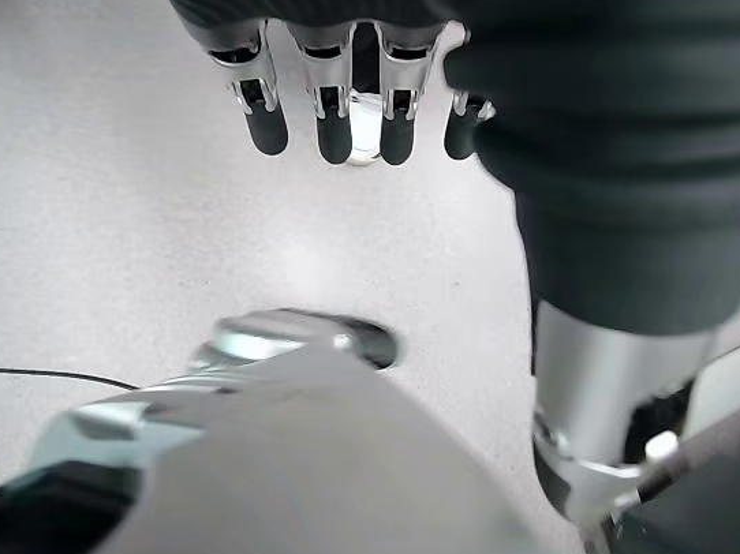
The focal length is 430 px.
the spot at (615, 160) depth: 51 millimeters
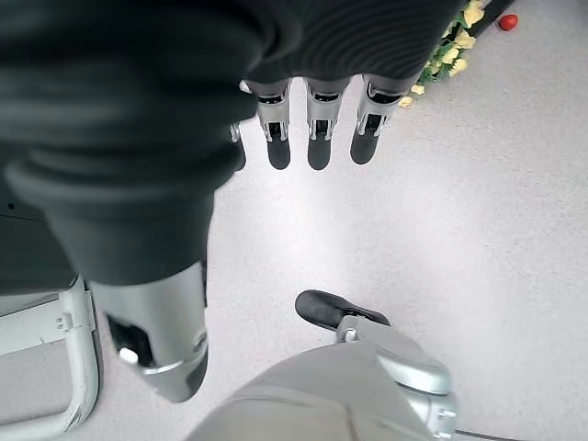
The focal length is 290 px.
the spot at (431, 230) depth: 582 millimeters
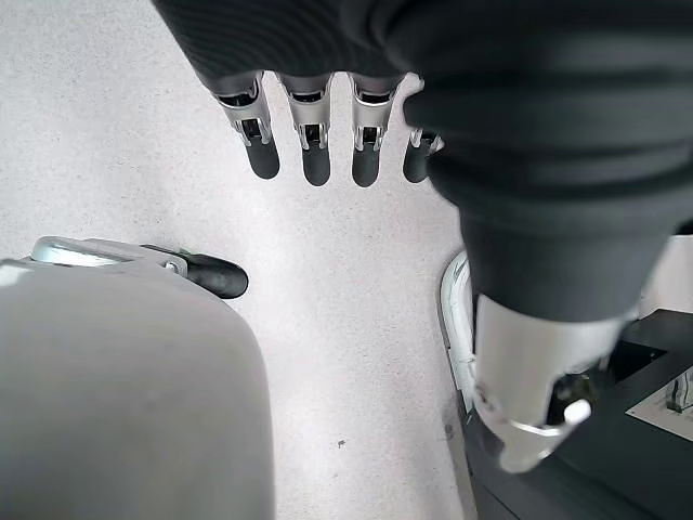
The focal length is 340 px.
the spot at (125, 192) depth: 527 millimeters
